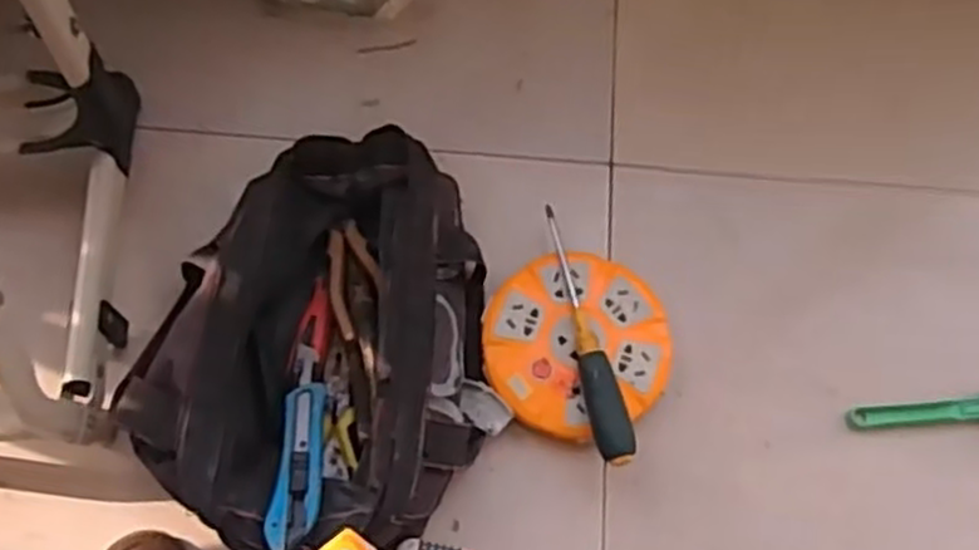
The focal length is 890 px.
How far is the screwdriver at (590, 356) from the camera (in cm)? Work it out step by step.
Opposite edges: (550, 205), (619, 464)
True size across the line of sight ≈ 21.8 cm
Size in pixels = √((619 - 550)² + (464 - 205)²) = 268 px
Distance = focal length · true size / size in pixels = 890 · 21.8 / 268 = 72.4 cm
